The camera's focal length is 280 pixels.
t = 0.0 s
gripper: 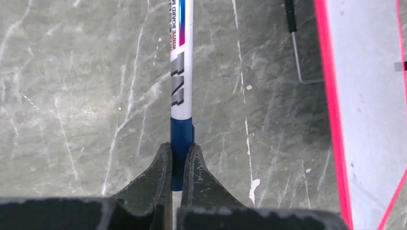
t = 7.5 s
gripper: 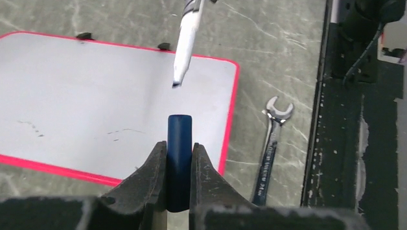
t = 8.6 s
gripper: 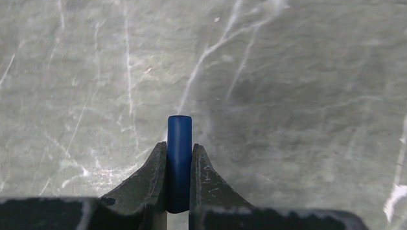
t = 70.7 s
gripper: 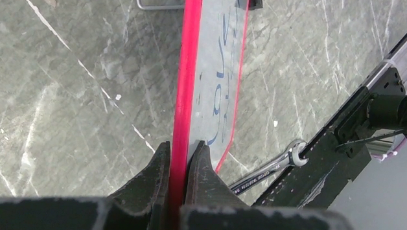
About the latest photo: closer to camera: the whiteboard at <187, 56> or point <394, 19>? The whiteboard at <187, 56> is the nearer one.
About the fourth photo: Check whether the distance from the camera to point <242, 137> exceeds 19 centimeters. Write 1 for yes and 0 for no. 1
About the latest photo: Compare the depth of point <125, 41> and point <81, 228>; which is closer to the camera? Closer: point <81, 228>
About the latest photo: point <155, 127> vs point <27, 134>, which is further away Point <155, 127>, it's more distant.
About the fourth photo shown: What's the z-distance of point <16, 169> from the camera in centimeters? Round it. Estimated at 29 centimeters.
